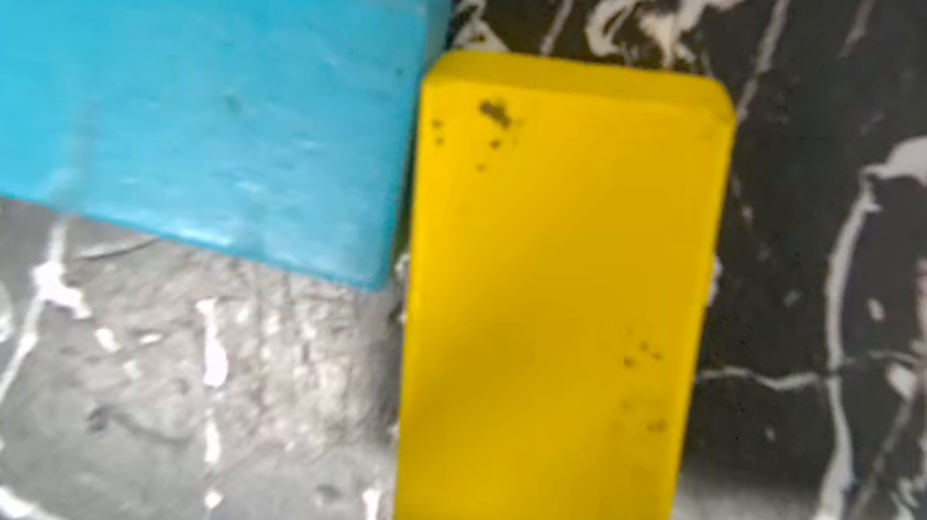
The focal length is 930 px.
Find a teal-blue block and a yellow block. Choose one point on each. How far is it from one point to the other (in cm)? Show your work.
Teal-blue block: at (51, 46), depth ≈ 9.4 cm
Yellow block: at (567, 161), depth ≈ 8.9 cm
Offset across the image ≈ 5.3 cm
Depth offset = 9.4 - 8.9 = 0.5 cm
Total distance = √(offset across the image² + depth offset²) = √(5.3² + 0.5²) = 5.3 cm
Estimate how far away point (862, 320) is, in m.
0.106
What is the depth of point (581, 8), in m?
0.100
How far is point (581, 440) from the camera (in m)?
0.097
